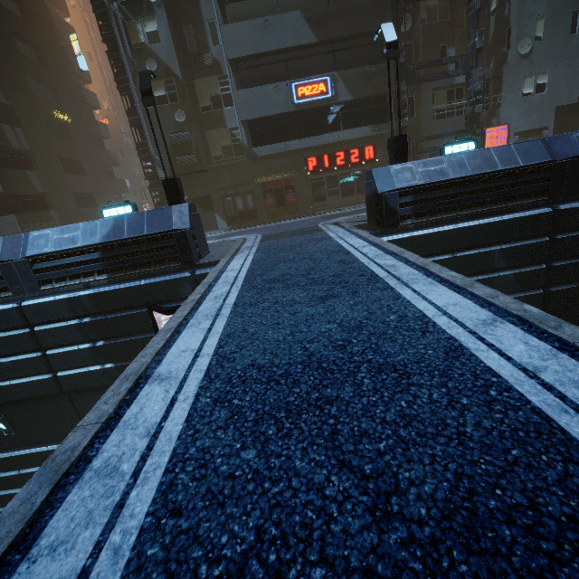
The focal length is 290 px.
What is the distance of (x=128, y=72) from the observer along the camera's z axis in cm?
1652

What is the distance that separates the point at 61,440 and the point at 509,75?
32130mm

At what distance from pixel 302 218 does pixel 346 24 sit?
10301 mm

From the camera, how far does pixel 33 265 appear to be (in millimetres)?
9805

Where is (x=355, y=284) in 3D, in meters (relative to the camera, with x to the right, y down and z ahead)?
(1.18, -0.09, 5.22)

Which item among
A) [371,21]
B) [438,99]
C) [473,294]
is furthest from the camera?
[438,99]

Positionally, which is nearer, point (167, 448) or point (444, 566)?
point (444, 566)

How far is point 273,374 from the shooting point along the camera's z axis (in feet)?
10.0

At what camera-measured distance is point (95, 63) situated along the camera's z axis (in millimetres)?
39875

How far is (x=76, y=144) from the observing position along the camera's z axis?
27.4m

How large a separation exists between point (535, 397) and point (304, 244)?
8084 mm

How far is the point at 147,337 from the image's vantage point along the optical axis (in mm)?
10250

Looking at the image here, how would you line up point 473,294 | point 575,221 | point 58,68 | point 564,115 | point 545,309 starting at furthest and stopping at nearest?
point 58,68
point 564,115
point 545,309
point 575,221
point 473,294

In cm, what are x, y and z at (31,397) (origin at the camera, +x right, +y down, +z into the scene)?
(-977, 409, 1095)

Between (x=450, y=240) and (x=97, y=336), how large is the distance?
12.5 m

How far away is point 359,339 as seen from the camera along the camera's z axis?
3404mm

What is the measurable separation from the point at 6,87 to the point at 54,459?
101 ft

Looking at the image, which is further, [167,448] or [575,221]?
[575,221]

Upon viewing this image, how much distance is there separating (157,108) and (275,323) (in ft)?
63.5

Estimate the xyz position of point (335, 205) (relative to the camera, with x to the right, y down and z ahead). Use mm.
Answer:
(3410, -6246, 21609)

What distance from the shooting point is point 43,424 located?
11523 mm

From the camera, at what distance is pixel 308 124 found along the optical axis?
56.3 ft

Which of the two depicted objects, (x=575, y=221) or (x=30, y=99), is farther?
(x=30, y=99)
